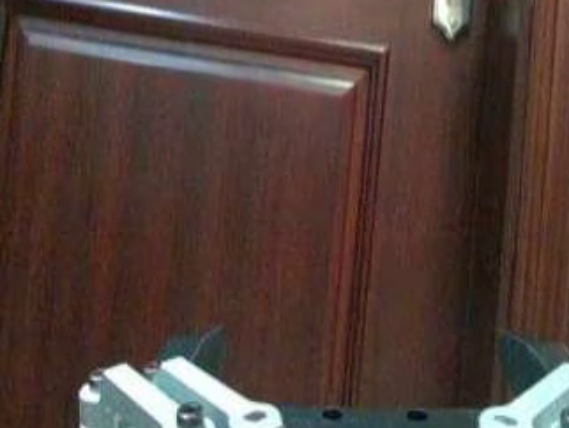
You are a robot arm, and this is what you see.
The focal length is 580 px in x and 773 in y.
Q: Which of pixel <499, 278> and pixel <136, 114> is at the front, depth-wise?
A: pixel <499, 278>
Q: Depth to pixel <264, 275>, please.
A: 0.646 m
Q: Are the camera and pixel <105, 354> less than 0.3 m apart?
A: no
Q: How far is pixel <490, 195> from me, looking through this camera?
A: 0.583 m
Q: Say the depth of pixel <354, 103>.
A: 0.636 m
